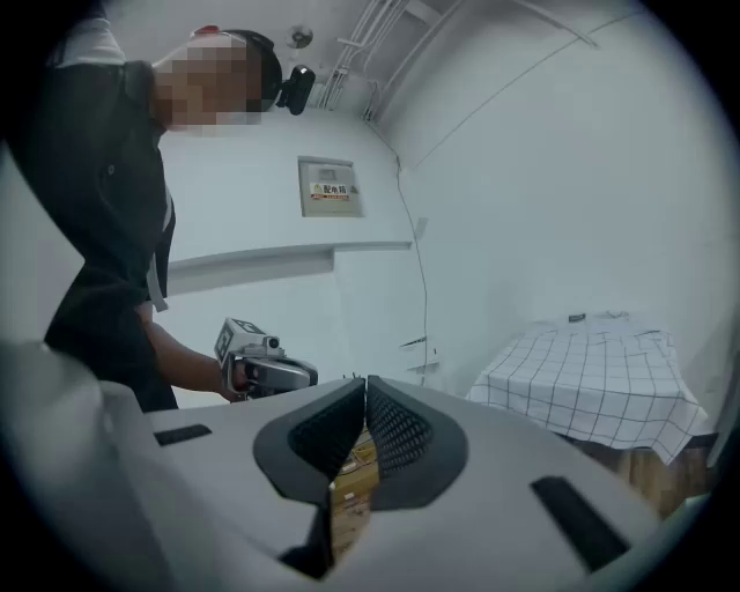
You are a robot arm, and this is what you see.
How much farther than the surface at column 524, row 357 is the surface at column 385, row 239 from the camera?
approximately 89.8 centimeters
Under 110 centimeters from the camera, the surface at column 416, row 308? Write 1 for yes and 0 for no.
0
Camera distance of the surface at column 483, row 230?
approximately 100.2 centimeters
The surface at column 487, row 287 — depth?
approximately 103.6 centimeters
Range to the surface at column 510, row 287?
approximately 89.8 centimeters
Tell me how far into the scene the surface at column 450, row 339 sits, measured from the camera.
approximately 133.8 centimeters
